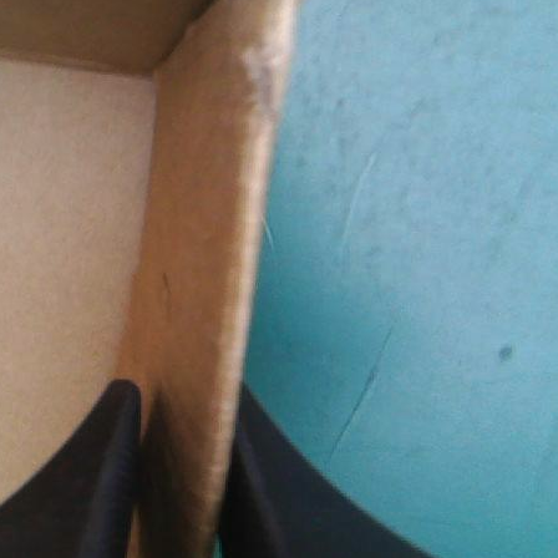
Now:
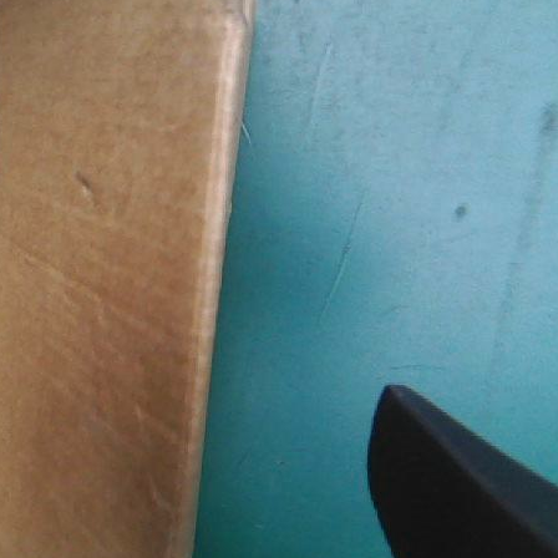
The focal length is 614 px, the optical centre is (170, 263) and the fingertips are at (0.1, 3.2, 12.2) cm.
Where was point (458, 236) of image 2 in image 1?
[501, 378]
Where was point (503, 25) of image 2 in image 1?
out of view
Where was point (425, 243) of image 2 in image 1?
[461, 382]
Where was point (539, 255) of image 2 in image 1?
out of view
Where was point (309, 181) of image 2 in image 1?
[336, 297]
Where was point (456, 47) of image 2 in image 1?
[515, 174]
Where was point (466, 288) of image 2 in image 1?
[504, 438]
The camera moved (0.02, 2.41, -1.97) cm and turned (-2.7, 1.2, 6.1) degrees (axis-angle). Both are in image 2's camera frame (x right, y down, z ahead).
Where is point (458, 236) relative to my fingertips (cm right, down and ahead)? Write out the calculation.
In image 1: (501, 378)
Lens distortion: small
Corrected for the turn = (501, 378) rotated by (2.7, -1.2, -6.1) degrees = (491, 313)
Disparity in y = 313 - 236 = 77 px
Pixels from centre = 313 - 263 = 50 px
Depth = (focal length * move down - pixels from centre * move ahead) / disparity = (614 * 2.41 - 50 * (-1.97)) / 77 = (1479.74 - (-98.5)) / 77 = 1578.24 / 77 = 20.5 cm
Right of the camera = (x - centre x) * depth / focal length = (458 - 170) * 20.5 / 614 = 9.6 cm
Down from the camera = (y - centre y) * depth / focal length = (236 - 263) * 20.5 / 614 = -0.9 cm
Offset = (right, down, depth) - fingertips = (9.6, -0.9, 20.5) - (0.1, 3.2, 12.2) = (9.5, -4.1, 8.3) cm
Between the fingers? no
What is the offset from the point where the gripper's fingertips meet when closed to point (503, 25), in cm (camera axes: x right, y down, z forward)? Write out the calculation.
In image 1: out of view, so can't triangulate
Depth by eye ~ 19.3 cm
Right of the camera = (x - centre x) * depth / focal length = (503 - 170) * 19.3 / 614 = 10.5 cm
Down from the camera = (y - centre y) * depth / focal length = (25 - 263) * 19.3 / 614 = -7.5 cm
Offset = (right, down, depth) - fingertips = (10.5, -7.5, 19.3) - (0.1, 3.2, 12.2) = (10.4, -10.7, 7.1) cm
Between the fingers? no
